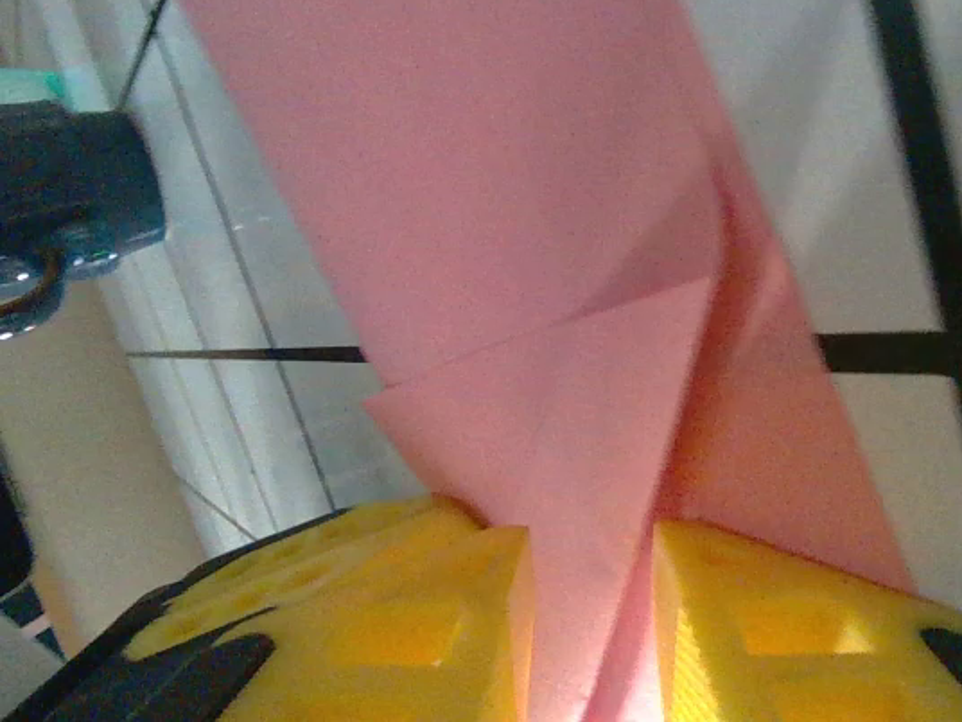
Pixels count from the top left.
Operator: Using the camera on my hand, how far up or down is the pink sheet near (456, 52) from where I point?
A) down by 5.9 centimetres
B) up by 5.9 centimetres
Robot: B
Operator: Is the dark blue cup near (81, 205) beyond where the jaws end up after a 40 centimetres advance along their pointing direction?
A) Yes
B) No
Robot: B
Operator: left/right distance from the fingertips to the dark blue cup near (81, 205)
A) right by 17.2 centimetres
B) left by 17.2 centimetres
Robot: B
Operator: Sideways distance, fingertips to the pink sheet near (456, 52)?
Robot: left by 1.8 centimetres
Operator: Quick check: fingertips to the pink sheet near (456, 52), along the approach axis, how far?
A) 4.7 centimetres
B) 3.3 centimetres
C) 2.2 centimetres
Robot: B
